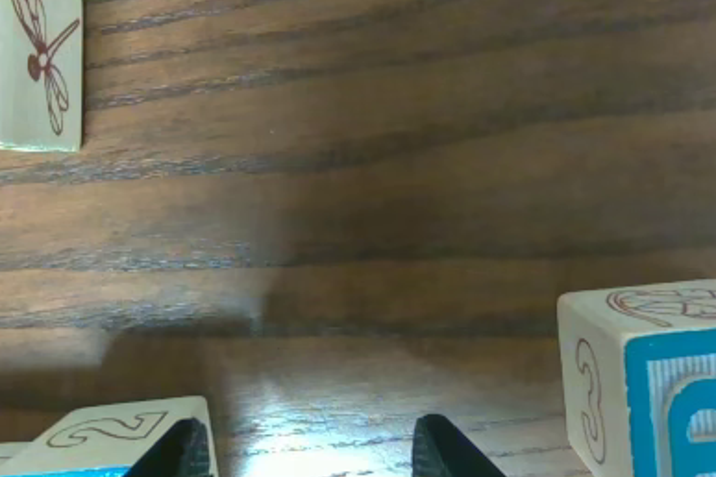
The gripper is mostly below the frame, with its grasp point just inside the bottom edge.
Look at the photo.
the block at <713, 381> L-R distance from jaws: right: 5.6 cm
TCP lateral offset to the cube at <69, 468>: left: 3.8 cm
